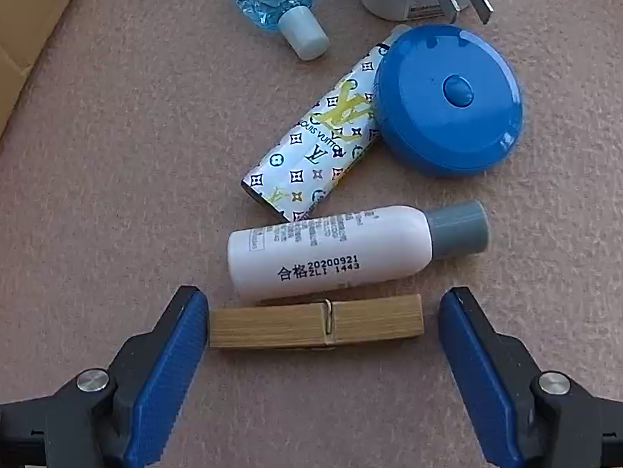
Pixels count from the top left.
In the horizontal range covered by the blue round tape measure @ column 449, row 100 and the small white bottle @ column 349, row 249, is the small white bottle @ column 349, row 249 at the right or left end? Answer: left
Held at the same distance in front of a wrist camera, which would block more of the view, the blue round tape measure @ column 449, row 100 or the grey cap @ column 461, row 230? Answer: the blue round tape measure
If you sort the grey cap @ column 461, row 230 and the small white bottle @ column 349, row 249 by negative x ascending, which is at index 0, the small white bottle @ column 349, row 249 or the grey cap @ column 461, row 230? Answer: the grey cap
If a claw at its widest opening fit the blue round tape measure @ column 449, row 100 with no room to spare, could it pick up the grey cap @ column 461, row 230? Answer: yes
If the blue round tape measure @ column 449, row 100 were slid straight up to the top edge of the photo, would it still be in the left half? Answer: no
